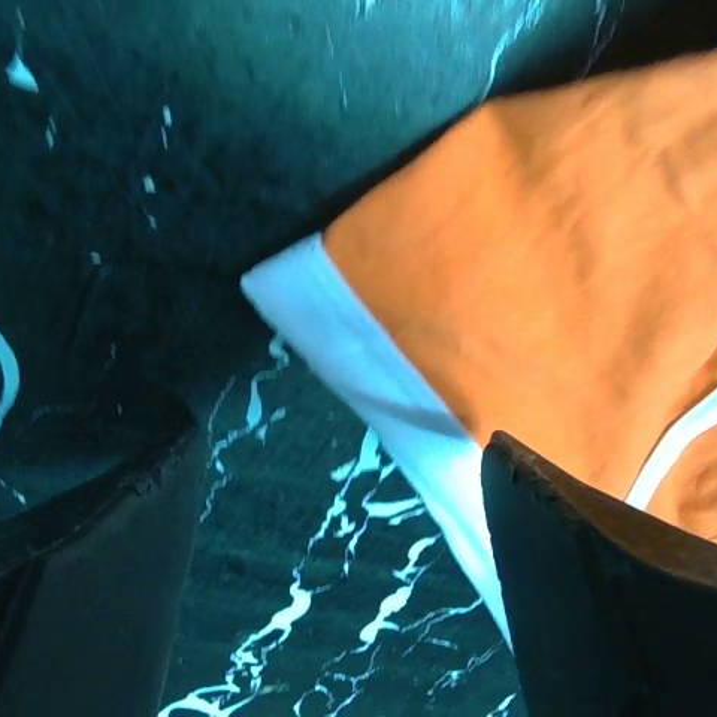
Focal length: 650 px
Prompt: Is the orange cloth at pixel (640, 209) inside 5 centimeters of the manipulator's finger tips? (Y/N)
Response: N

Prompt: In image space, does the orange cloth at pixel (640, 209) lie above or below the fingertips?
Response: above

